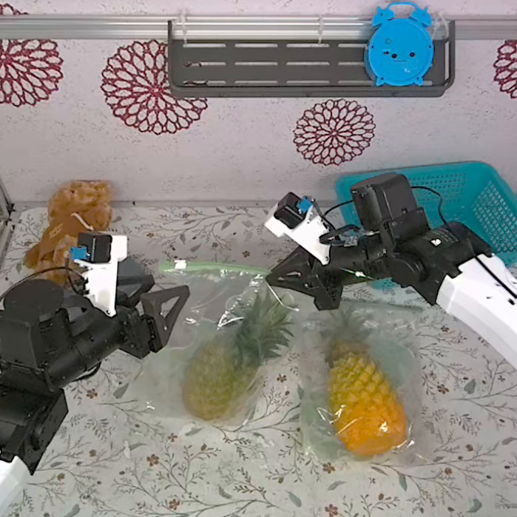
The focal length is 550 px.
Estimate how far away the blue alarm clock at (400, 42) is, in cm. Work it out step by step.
True size ≈ 10.8 cm
Edge pixels: (367, 42), (433, 42)
Size in pixels = 433 − 367 = 66 px
Distance = focal length × true size ÷ size in pixels = 550 × 10.8 ÷ 66 = 90.0 cm
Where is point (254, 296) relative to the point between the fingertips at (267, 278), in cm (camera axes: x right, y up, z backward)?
-1.8, -2.4, 1.0
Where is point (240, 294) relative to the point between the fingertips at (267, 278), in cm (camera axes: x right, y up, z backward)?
-3.8, -2.0, 1.4
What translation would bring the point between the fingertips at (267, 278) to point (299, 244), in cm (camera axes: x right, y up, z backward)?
3.5, 4.5, 8.8
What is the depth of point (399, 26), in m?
0.899
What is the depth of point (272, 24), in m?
0.936
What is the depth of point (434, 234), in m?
0.584
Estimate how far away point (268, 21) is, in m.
0.936
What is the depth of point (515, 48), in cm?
100.5
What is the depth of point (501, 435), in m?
0.906
